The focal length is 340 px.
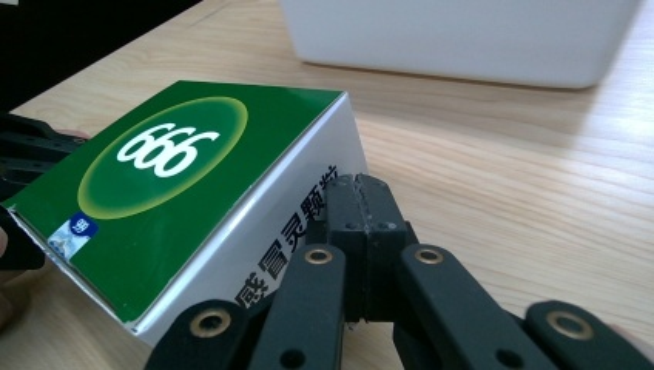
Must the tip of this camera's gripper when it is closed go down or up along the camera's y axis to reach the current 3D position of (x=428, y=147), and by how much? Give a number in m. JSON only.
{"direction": "up", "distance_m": 0.027}

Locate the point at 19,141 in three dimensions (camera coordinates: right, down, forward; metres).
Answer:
(-0.139, -0.020, 0.151)

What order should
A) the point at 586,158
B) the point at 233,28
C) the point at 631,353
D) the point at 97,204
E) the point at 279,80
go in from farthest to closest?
the point at 233,28 > the point at 279,80 > the point at 586,158 > the point at 97,204 > the point at 631,353

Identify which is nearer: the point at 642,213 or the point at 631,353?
the point at 631,353

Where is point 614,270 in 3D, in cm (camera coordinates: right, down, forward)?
(10.4, 3.1, 12.1)

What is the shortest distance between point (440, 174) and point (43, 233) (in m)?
0.162

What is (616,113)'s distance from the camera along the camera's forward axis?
0.172m

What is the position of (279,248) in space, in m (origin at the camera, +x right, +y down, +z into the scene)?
(-0.013, 0.018, 0.092)

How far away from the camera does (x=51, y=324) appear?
159 millimetres

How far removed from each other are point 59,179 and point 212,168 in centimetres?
5.7

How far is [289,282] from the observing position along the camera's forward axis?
62mm

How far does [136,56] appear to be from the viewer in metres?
0.409

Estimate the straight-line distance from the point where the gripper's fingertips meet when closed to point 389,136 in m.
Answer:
0.098

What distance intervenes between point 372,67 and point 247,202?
0.182 metres

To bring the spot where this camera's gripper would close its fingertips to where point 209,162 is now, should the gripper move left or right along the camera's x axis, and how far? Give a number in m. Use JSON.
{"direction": "left", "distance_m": 0.044}

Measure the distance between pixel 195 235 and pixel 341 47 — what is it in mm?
198

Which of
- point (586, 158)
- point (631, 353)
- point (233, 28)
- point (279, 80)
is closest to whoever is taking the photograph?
point (631, 353)

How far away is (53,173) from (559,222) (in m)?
0.199

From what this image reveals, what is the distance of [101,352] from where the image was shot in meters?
0.143

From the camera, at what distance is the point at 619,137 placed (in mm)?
160

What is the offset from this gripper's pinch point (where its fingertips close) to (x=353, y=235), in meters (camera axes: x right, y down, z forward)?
(-0.002, 0.005, -0.035)

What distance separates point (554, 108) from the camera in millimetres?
184

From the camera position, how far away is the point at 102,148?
12.9 centimetres

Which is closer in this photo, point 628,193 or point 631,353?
point 631,353

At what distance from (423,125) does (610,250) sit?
0.351 feet

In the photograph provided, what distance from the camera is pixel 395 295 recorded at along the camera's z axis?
0.078 meters
